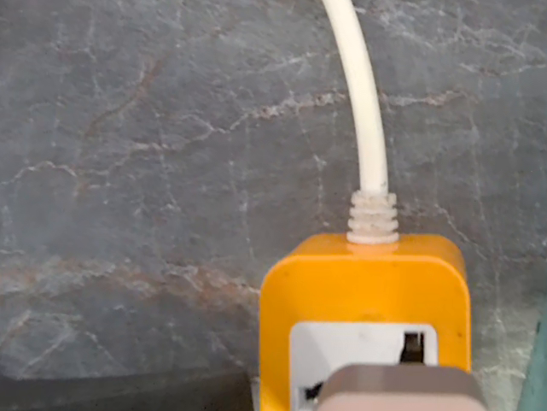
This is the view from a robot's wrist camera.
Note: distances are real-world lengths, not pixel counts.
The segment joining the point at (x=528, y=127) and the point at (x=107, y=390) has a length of 12.0 centimetres.
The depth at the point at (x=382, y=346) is 13.2 centimetres.
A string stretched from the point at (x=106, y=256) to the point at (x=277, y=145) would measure 5.9 centimetres.
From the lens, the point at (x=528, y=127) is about 14.7 centimetres away.
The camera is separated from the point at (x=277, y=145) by 16.7 centimetres.
